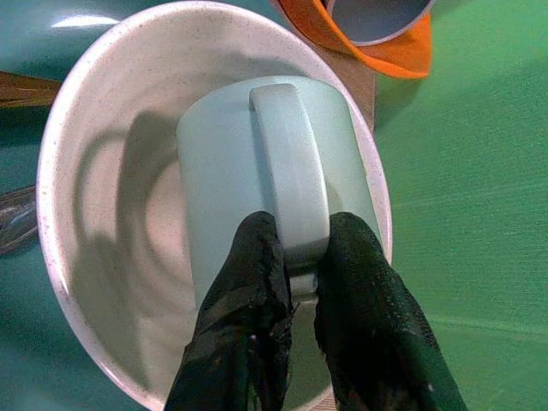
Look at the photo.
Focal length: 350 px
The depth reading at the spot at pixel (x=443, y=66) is 0.26 metres.
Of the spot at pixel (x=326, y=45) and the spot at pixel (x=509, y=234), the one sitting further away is the spot at pixel (x=326, y=45).
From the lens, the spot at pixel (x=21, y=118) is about 0.12 metres away.
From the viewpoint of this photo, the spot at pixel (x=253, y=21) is 0.12 metres away.
